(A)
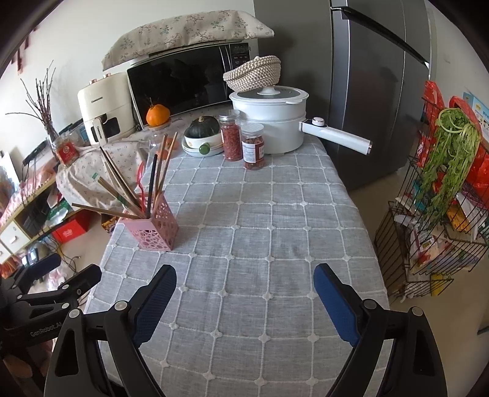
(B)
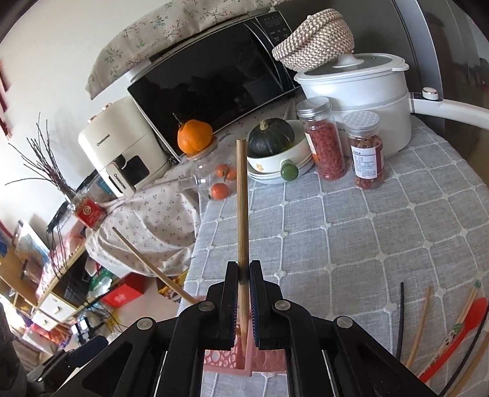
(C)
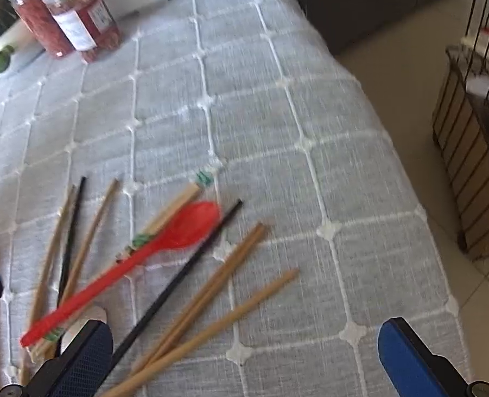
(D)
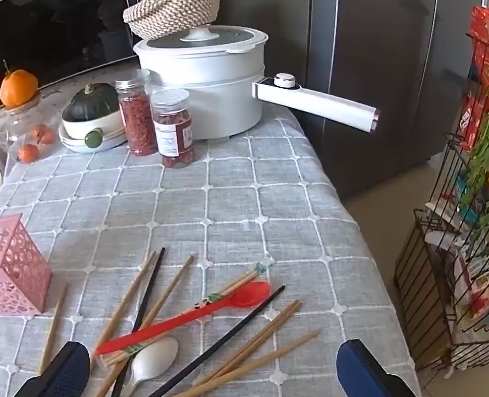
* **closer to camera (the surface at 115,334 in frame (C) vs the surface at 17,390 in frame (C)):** the surface at 17,390 in frame (C)
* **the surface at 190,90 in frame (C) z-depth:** 30 cm
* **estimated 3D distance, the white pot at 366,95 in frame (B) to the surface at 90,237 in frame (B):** 87 cm
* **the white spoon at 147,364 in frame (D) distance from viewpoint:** 24 cm
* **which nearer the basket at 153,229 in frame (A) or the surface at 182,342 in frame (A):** the surface at 182,342 in frame (A)
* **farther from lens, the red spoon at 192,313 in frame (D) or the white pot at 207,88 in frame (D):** the white pot
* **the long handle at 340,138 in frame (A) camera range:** 42 cm
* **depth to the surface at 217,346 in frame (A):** 22 cm
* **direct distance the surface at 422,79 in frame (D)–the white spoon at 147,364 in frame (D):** 94 cm
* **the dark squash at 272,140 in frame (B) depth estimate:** 37 cm
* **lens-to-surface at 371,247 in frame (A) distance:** 31 cm
